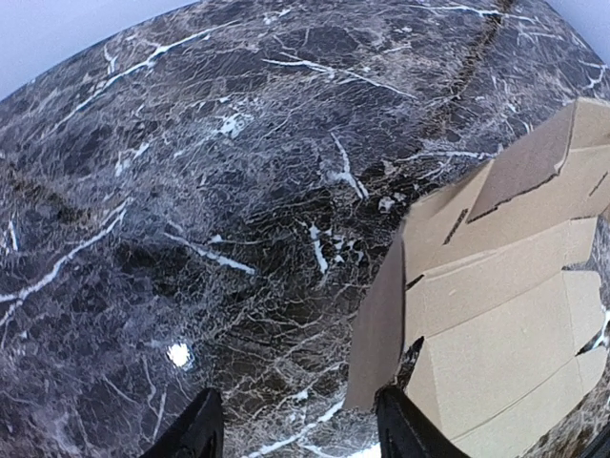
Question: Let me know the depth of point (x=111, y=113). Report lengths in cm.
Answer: 30.4

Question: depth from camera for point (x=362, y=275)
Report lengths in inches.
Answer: 9.9

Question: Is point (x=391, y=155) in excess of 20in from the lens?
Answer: No.

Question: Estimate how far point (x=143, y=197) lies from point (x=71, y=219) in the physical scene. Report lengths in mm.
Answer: 83

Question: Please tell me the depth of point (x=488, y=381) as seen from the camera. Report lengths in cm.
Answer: 22.0

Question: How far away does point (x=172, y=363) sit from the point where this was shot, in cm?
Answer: 22.9

